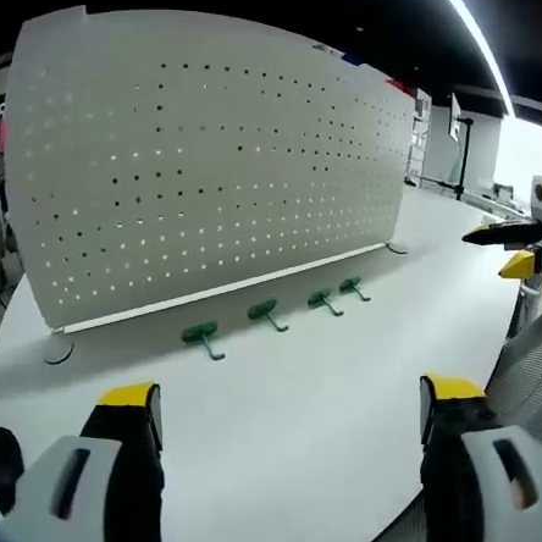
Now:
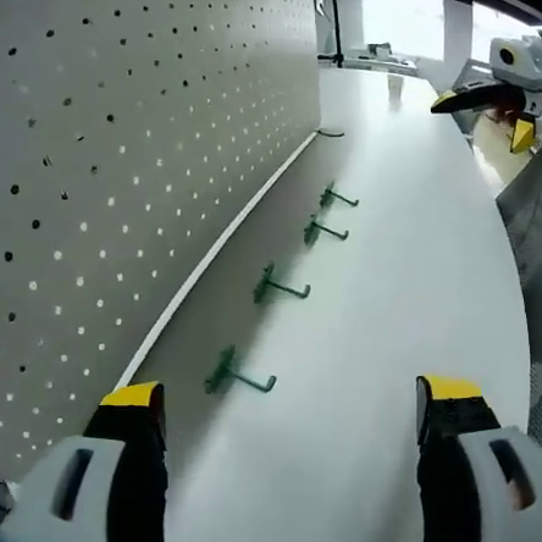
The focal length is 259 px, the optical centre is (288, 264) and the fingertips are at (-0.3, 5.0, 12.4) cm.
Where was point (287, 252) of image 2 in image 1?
[292, 304]
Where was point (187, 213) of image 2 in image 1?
[243, 246]
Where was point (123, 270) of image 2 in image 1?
[188, 251]
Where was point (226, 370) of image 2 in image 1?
[201, 337]
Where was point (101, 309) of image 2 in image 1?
[163, 261]
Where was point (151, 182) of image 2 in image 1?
[228, 215]
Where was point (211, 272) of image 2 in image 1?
[234, 293]
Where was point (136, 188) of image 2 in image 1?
[217, 213]
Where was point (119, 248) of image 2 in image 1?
[192, 238]
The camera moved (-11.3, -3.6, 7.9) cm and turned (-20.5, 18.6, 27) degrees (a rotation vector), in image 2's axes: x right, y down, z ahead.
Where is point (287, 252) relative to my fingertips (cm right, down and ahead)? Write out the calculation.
Same point in image 1: (292, 304)
Lens distortion: small
With the camera's turn undone = (292, 304) rotated by (20.5, -18.6, -27) degrees = (204, 227)
Parallax in x = 204 - 287 = -83 px
Pixels from centre = 204 - 288 = -84 px
Depth = (focal length × move right - pixels from centre × move ahead) / parallax = (259 × (-11.3) - (-84) × 7.9) / (-83) = (-2926.7 - (-663.6)) / (-83) = -2263.1 / (-83) = 27.3 cm
Right of the camera = (x - centre x) × depth / focal length = (287 - 288) × 27.3 / 259 = -0.1 cm
Down from the camera = (y - centre y) × depth / focal length = (252 - 264) × 27.3 / 259 = -1.3 cm
Offset = (right, down, depth) - fingertips = (-0.1, -1.3, 27.3) - (-0.3, 5.0, 12.4) = (0.2, -6.3, 14.9) cm
Between the fingers? no
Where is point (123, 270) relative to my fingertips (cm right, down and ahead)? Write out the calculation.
Same point in image 1: (188, 251)
Lens distortion: too large to triangulate
Depth ≈ 16.8 cm
Right of the camera ≈ -12.6 cm
Down from the camera ≈ 0.5 cm
Offset = (right, down, depth) - fingertips = (-12.6, 0.5, 16.8) - (-0.3, 5.0, 12.4) = (-12.3, -4.5, 4.4) cm
Between the fingers? no
